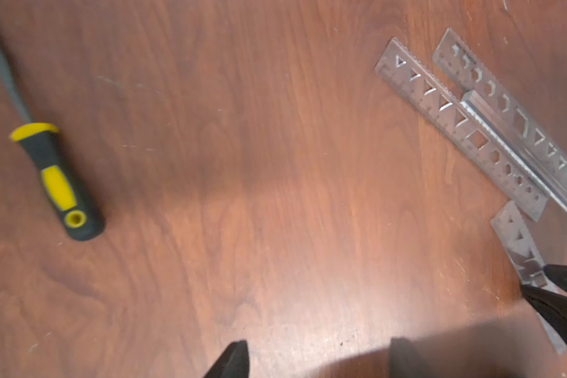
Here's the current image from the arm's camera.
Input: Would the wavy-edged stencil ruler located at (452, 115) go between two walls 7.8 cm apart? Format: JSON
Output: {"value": true}
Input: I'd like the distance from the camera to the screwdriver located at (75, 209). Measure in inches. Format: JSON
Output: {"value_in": 5.6}
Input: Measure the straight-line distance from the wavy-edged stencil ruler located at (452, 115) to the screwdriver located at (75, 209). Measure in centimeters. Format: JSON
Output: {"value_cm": 26.6}
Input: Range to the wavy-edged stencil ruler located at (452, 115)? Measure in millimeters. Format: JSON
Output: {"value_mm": 230}
